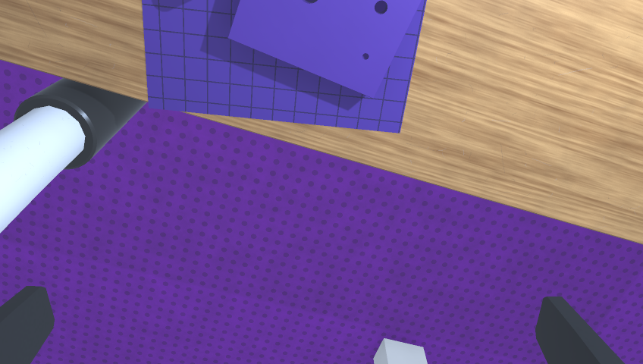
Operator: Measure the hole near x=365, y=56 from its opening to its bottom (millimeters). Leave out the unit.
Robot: 4
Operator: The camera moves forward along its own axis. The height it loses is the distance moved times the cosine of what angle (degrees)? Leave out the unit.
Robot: 28
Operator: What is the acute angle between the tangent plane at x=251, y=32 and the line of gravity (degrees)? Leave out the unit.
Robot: 90
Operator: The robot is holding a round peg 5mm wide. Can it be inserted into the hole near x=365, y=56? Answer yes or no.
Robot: yes
